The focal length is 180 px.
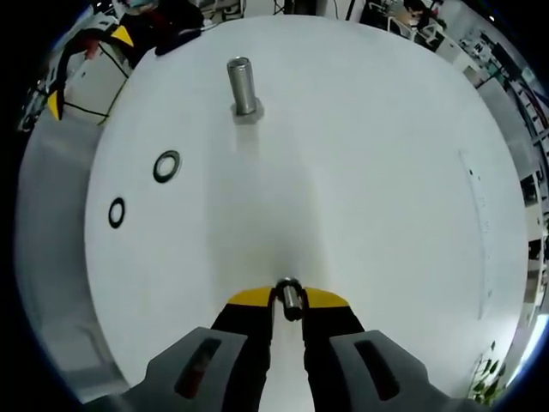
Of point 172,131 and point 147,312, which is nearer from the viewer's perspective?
point 147,312

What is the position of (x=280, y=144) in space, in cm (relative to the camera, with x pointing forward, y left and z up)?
(15.9, 0.0, 6.0)

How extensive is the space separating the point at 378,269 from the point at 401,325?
0.07 m

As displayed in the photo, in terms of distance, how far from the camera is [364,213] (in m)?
0.15

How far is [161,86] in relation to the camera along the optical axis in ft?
0.60

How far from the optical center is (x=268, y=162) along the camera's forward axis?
0.15m

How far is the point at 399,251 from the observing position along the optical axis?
0.14 metres

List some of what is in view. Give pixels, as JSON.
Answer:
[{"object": "small bolt", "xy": [291, 294]}]

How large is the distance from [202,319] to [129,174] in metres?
0.17

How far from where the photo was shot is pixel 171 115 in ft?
0.55

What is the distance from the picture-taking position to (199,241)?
139mm

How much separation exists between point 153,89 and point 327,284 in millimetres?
345

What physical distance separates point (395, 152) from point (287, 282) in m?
0.17

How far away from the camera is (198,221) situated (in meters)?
0.14

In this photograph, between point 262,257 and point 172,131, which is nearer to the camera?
point 262,257

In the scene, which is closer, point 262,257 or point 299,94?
point 262,257

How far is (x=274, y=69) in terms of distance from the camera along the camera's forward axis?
187mm

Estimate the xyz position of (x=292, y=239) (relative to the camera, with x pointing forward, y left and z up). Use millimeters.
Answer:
(142, -9, -23)
